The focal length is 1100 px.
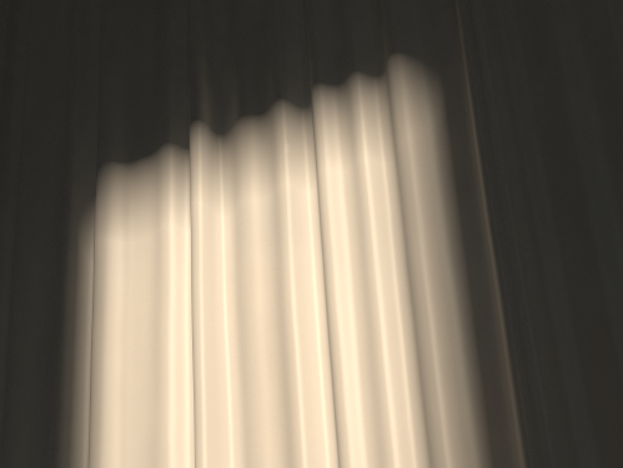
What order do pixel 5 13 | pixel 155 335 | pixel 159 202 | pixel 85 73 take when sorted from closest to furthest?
pixel 155 335 < pixel 159 202 < pixel 85 73 < pixel 5 13

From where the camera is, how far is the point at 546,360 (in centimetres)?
410

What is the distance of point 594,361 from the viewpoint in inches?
158

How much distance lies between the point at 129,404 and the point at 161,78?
1759mm

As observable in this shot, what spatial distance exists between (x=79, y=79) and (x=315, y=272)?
203 centimetres

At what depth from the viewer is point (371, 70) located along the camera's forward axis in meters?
5.13

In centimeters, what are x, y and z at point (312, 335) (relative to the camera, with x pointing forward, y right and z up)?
(466, 0, -43)

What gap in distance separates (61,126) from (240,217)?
146 centimetres

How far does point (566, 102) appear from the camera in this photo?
4528 mm

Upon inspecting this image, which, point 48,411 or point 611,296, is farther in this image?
point 48,411

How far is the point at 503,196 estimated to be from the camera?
14.8ft

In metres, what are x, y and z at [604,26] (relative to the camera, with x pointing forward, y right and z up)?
(4.59, 1.15, 0.81)

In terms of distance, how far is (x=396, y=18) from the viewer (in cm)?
513

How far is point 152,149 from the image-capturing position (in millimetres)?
5547

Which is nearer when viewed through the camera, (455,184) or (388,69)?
(455,184)

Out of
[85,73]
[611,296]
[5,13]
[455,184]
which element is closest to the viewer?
[611,296]

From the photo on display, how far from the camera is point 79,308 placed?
210 inches

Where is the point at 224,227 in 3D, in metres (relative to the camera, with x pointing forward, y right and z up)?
(5.16, -0.41, 0.03)

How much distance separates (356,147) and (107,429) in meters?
1.68

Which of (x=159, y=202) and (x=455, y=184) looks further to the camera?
(x=159, y=202)

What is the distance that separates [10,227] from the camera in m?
5.89

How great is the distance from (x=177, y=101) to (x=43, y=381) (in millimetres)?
1566

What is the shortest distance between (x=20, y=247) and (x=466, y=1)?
2521mm
